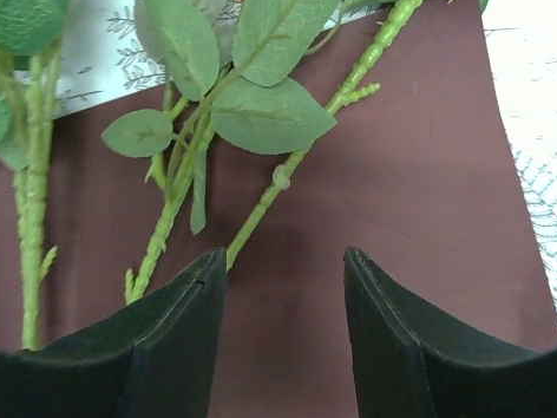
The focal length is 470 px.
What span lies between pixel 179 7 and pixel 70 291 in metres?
0.13

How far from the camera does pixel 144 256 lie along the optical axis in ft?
0.66

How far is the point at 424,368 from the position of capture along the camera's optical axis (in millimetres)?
62

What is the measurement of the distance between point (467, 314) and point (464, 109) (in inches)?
3.44

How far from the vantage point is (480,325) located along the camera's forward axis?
199 mm

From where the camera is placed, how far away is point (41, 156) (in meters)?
0.17

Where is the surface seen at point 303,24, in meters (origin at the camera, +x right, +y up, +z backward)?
(0.008, 0.061, -0.151)

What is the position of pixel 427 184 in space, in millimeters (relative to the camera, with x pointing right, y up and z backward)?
(62, 10, -191)

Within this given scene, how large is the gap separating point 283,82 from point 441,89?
6.9cm

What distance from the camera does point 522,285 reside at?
0.20 metres

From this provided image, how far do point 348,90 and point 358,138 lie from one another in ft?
0.08

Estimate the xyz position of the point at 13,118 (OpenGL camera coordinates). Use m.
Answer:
(-0.093, 0.032, -0.163)

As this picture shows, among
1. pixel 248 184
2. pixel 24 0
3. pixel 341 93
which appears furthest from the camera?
pixel 248 184

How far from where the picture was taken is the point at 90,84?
0.20 meters

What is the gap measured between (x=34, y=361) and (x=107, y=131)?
6.20 inches

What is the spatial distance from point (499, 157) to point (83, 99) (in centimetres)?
17.7

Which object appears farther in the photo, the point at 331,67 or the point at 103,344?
the point at 331,67

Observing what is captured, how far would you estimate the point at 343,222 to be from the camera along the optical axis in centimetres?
19.5

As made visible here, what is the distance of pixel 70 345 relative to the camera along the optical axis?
7.4 centimetres

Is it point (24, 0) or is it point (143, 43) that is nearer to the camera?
point (24, 0)

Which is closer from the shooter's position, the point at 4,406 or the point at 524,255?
the point at 4,406

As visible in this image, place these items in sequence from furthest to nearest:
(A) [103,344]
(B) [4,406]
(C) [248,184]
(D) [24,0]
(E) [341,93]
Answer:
1. (C) [248,184]
2. (E) [341,93]
3. (D) [24,0]
4. (A) [103,344]
5. (B) [4,406]

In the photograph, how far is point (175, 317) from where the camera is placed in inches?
3.55
